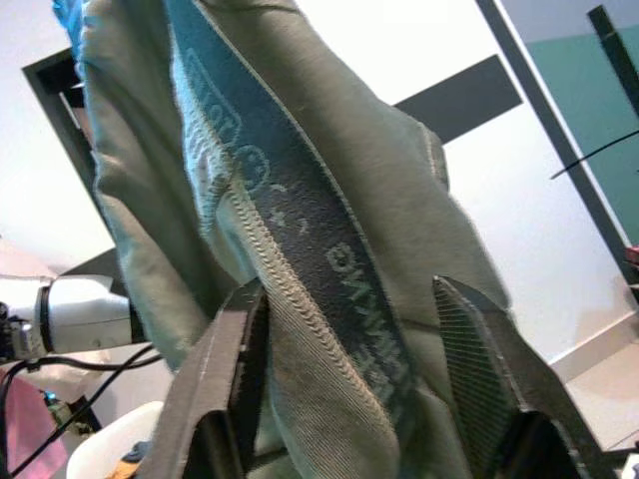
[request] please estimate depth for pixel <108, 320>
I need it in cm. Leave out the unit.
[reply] 33.8
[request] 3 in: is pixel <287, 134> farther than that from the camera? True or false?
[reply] True
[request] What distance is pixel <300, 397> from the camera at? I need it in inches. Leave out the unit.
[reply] 3.8
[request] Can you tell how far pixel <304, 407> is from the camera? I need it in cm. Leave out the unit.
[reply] 9.6
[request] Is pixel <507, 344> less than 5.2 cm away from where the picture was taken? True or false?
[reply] False
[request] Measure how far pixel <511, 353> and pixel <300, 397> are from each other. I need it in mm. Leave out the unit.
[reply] 48
